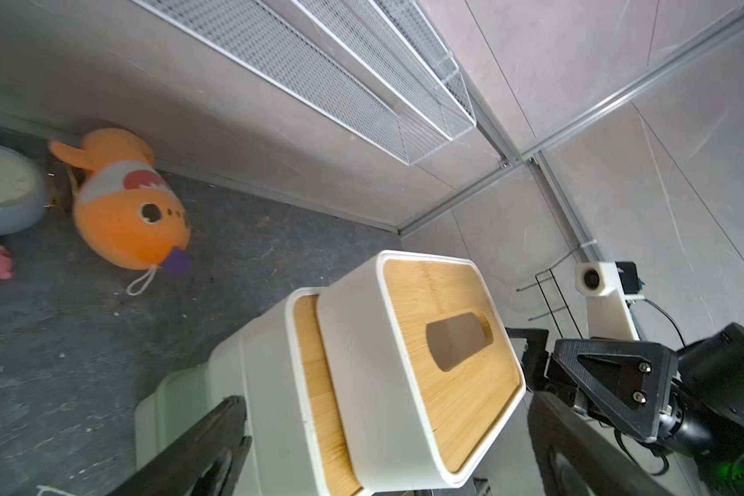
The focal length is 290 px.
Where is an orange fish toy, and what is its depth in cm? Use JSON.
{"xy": [131, 221], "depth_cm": 32.6}
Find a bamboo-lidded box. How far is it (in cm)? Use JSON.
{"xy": [426, 373], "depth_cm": 16.7}
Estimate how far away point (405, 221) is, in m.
1.003
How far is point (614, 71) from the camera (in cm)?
64.1
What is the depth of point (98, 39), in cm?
33.7
